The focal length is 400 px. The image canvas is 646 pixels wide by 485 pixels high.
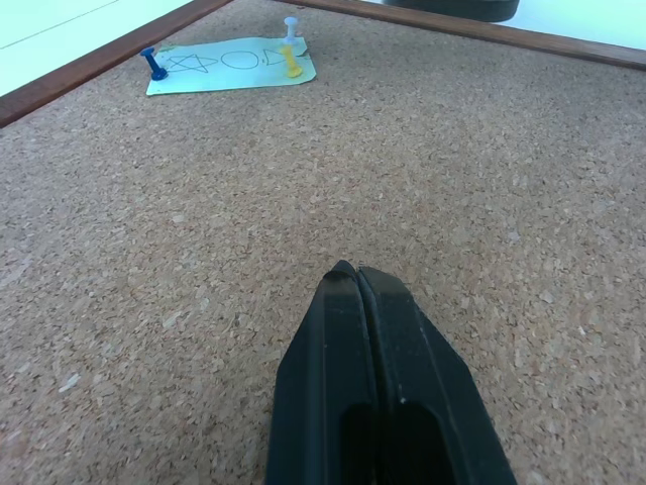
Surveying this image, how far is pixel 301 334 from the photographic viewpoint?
0.258 ft

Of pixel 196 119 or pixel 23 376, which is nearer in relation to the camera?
pixel 23 376

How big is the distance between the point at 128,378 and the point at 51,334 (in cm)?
2.6

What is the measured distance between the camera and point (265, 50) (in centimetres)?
20.1

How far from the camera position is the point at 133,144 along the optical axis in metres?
0.151

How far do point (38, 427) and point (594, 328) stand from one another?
0.134 meters

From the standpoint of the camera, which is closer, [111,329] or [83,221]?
[111,329]

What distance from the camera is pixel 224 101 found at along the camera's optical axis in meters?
0.171

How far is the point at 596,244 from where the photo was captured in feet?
0.392

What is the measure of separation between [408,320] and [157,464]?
59 mm

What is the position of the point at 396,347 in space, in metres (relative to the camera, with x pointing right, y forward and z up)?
(0.012, 0.066, -0.016)

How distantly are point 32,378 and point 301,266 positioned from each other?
0.231 ft

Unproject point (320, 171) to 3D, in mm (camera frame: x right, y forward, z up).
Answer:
(0, 141, 27)

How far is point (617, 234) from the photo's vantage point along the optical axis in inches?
4.80

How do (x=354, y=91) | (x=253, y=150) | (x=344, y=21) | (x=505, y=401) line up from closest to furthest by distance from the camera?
(x=505, y=401) → (x=253, y=150) → (x=354, y=91) → (x=344, y=21)

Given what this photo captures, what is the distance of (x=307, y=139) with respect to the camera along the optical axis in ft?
0.502

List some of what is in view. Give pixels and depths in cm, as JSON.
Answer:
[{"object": "green note", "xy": [227, 70], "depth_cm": 18.9}, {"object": "blue pushpin", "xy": [152, 63], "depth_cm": 17.9}]

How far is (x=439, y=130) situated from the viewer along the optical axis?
0.156 metres
